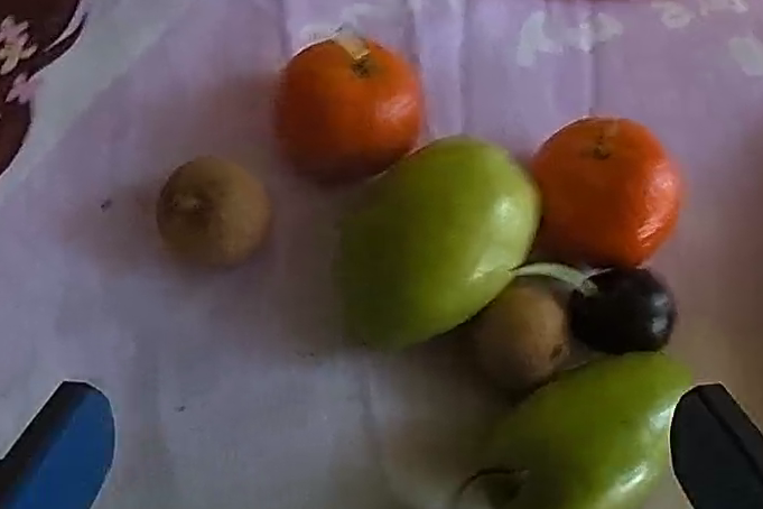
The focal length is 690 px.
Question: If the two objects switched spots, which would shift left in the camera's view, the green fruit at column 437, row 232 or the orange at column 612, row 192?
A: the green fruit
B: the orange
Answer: B: the orange

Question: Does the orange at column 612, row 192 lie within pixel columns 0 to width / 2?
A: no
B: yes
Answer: A: no

